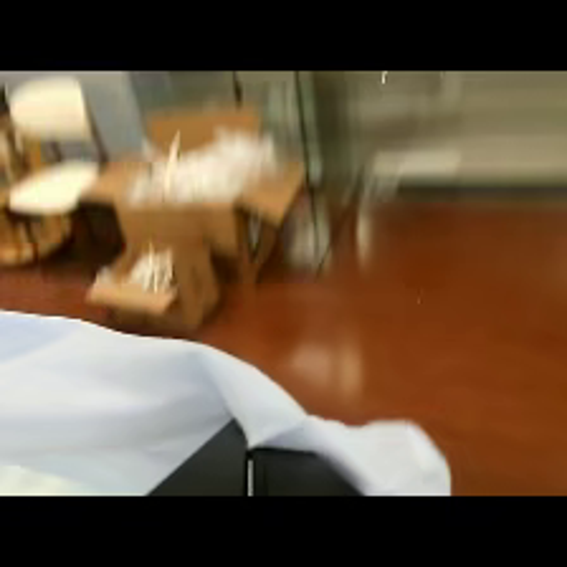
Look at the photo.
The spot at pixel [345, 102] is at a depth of 2.5 m.
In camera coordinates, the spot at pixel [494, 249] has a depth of 2.2 m.
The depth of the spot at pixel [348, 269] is 2.3 m.
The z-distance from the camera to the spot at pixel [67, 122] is 2.5 m.
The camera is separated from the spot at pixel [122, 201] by 2.3 m.
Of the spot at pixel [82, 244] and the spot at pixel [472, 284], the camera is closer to the spot at pixel [472, 284].
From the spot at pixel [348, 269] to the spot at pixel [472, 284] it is 0.5 m.
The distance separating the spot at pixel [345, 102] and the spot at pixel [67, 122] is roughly 1.2 m.
